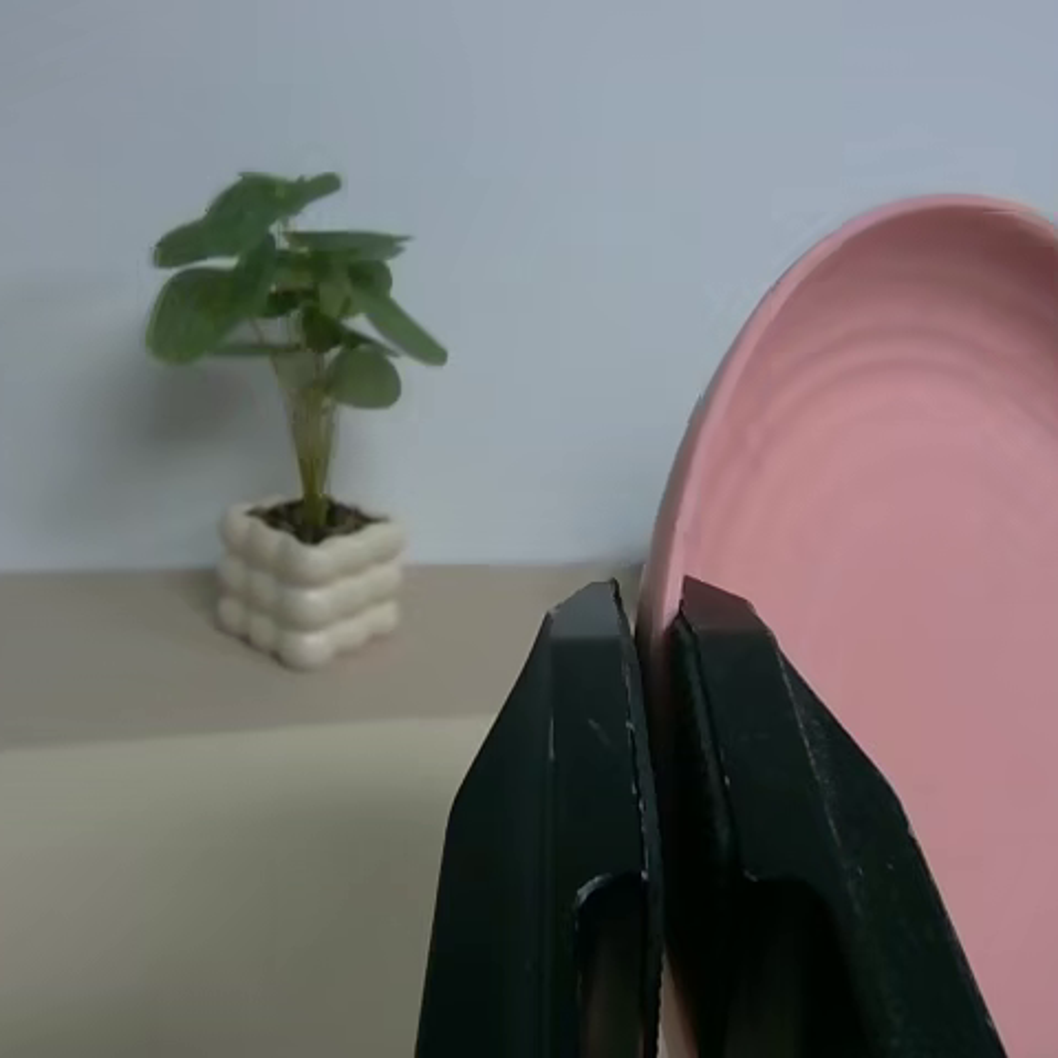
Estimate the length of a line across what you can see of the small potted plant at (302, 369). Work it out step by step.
Actual size ≈ 27.3 cm
Edge pixels: (251, 172), (372, 637)
Size in the image = sqrt((372 - 251)^2 + (637 - 172)^2) = 480 px
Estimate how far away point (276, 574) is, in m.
0.51
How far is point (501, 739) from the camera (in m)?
0.07
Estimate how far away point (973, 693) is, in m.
0.15
